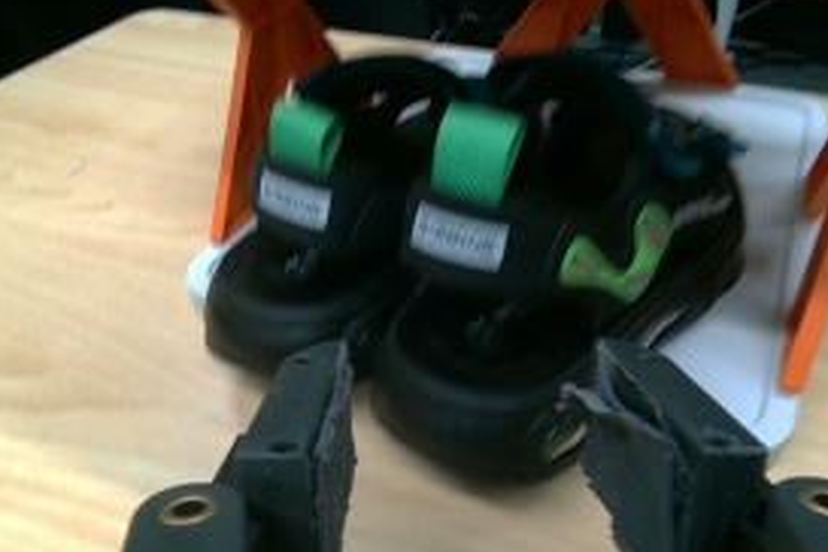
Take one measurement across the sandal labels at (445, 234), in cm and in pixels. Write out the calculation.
Real size ≈ 2.7 cm
Edges: (412, 225), (503, 251)
Apparent size = √((503 - 412)² + (251 - 225)²) = 95 px
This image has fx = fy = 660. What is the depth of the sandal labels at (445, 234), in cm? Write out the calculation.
Depth = focal length × real size / apparent size = 660 × 2.7 / 95 = 18.8 cm
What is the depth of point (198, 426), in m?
0.238
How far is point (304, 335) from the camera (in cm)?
21.3
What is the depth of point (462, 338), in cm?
20.3
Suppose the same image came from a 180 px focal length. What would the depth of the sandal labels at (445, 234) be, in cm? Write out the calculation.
Depth = focal length × real size / apparent size = 180 × 2.7 / 95 = 5.1 cm
